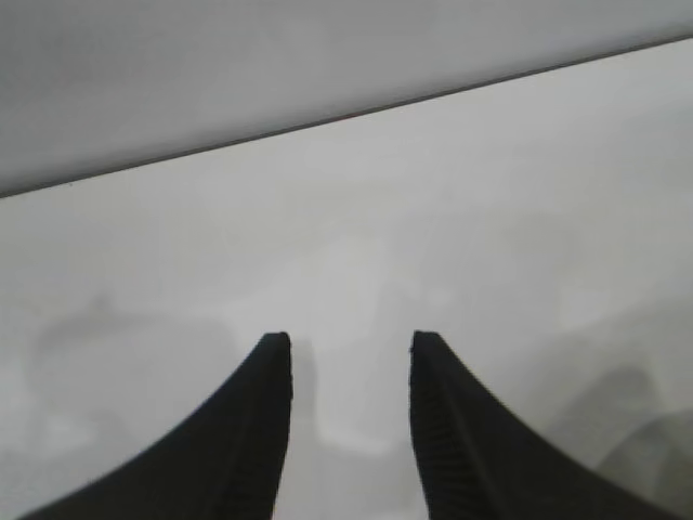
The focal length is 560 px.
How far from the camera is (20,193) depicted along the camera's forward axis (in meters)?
0.258

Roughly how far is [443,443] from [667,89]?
334mm

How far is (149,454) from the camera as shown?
75 millimetres

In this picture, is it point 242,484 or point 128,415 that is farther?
point 128,415

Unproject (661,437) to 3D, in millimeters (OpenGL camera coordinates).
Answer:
(149, -94, -273)

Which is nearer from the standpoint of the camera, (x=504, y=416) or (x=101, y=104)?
(x=504, y=416)

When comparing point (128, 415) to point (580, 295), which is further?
point (580, 295)

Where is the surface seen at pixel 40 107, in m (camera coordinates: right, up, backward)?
(-0.127, 0.056, -0.230)

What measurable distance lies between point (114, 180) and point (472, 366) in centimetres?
19.1

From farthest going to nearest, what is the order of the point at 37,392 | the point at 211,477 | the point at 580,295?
1. the point at 580,295
2. the point at 37,392
3. the point at 211,477

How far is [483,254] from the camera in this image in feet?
0.942

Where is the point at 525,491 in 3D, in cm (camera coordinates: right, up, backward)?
(2.0, -2.9, -6.7)

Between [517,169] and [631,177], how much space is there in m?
0.069

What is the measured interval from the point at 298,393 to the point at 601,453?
0.146 metres

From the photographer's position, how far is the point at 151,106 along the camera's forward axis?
252 millimetres

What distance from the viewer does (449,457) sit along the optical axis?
0.088 m

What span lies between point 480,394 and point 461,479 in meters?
0.018

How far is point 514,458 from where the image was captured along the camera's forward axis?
2.97 inches

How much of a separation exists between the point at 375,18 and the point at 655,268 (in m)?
0.196

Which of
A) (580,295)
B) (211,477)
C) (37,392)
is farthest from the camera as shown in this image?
(580,295)

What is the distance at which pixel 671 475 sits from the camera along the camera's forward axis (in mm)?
269

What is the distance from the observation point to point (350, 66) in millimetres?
278

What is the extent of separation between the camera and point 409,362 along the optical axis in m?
0.264
